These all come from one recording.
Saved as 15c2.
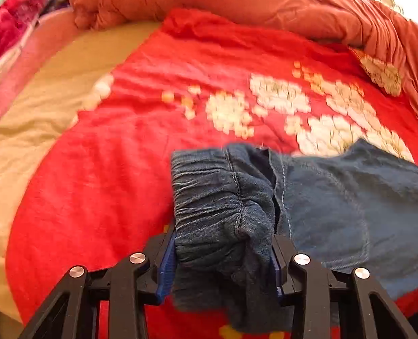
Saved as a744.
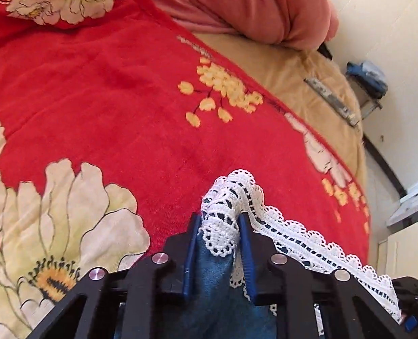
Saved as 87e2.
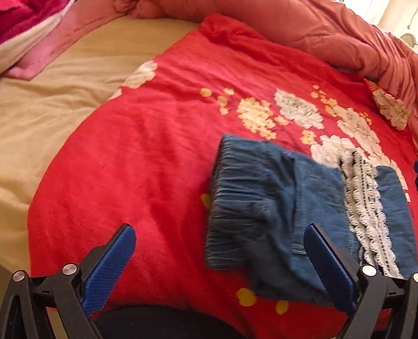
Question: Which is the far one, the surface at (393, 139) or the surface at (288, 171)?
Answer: The surface at (393, 139)

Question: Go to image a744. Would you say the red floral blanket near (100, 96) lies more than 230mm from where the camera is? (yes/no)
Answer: No

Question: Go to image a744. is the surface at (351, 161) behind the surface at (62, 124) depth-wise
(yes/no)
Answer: Yes

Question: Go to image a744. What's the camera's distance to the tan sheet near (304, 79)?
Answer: 398mm

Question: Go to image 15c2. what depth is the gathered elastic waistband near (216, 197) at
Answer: 117mm

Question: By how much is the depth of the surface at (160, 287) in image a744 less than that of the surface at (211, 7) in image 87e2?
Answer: 427mm

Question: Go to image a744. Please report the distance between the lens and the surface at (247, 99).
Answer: 232mm

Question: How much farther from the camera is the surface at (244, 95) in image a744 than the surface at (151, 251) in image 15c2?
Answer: 148mm

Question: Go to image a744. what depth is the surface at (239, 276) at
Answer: 106mm

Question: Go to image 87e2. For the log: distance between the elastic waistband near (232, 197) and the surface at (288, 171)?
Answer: 63mm

